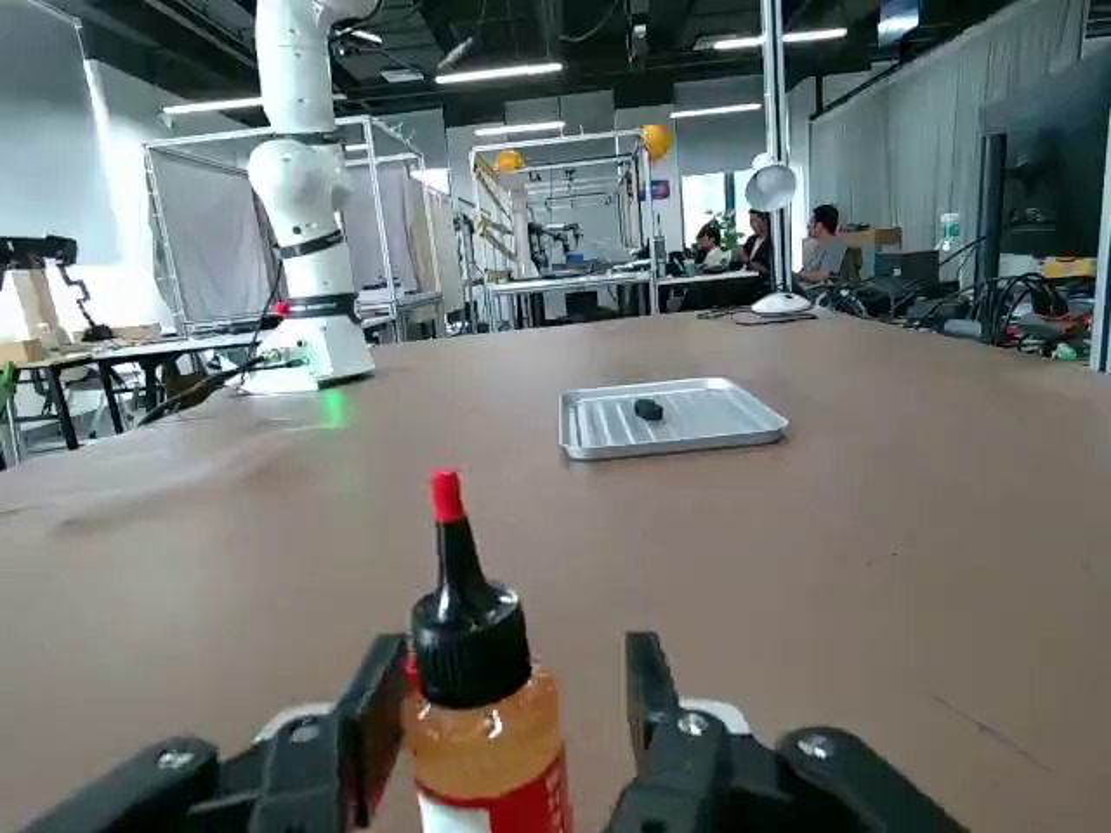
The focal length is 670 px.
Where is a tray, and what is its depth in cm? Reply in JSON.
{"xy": [672, 419], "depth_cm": 67.1}
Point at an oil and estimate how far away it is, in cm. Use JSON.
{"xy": [483, 696], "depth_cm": 12.2}
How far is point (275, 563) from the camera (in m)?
0.421
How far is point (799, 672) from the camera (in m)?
0.263
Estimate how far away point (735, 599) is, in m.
0.322
